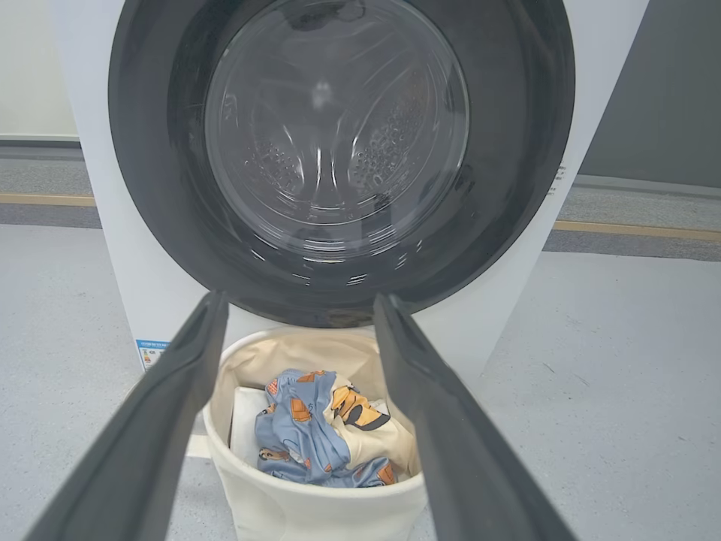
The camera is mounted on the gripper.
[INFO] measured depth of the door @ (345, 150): 18.0 inches
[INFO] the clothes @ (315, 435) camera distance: 17.0 inches
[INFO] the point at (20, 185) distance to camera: 42.4 inches
